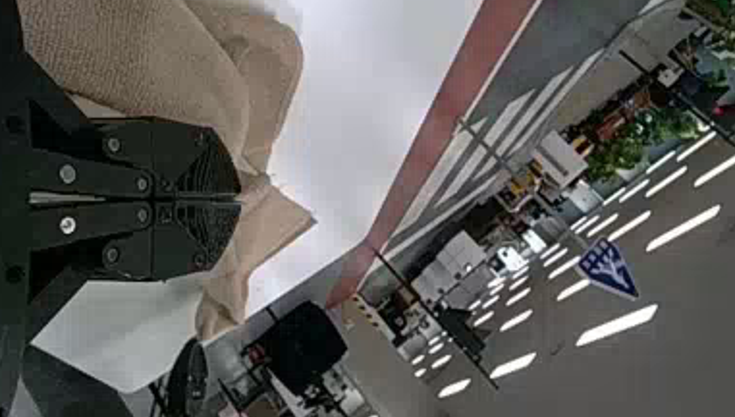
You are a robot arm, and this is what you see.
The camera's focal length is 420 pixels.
(1) How far from the camera would you say the surface at x=695, y=280 is?
A: 14.6 feet
B: 29.5 feet
Solution: A
(2) The surface at x=564, y=315 closer than the surface at x=311, y=0?
A: Yes
B: No
Solution: B
(3) Along the viewing direction, how far away is the surface at x=510, y=118?
A: 66.2 feet
B: 8.7 feet
C: 17.1 feet
D: 33.6 feet
Solution: C
(4) the depth at the surface at x=703, y=288?
A: 8.1 feet
B: 13.7 feet
Solution: B
(5) For this image, determine the depth of the surface at x=633, y=389.
A: 18.1 feet
B: 27.3 feet
C: 7.9 feet
D: 12.0 feet
Solution: D
(6) From the camera, how far is the surface at x=361, y=292?
A: 27.5 feet
B: 13.1 feet
C: 57.6 feet
D: 120.8 feet
Solution: A
(7) What is the distance between the surface at x=564, y=315 and the surface at x=311, y=0, measured point to point?
A: 26.3 feet
B: 52.0 feet
C: 37.0 feet
D: 18.7 feet
Solution: A
